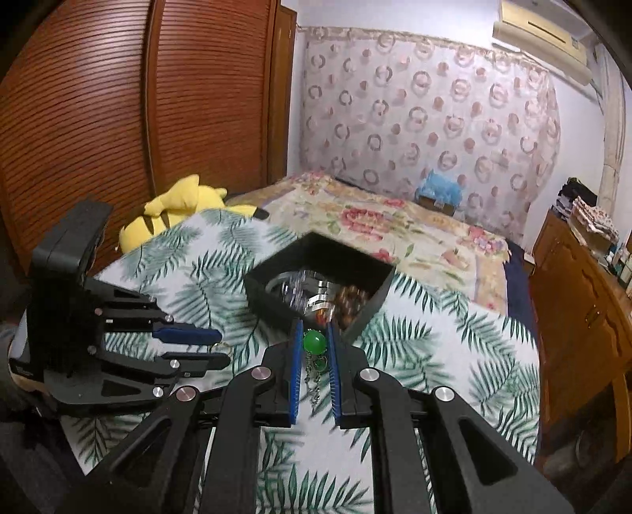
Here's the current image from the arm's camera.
the round green bead near (315, 342) / pixel (351, 358) distance (cm)	2.6
camera depth of pixel (339, 351) (cm)	9.4
pixel (283, 127) observed depth (cm)	206.4
depth at the round green bead near (315, 342) (cm)	11.3
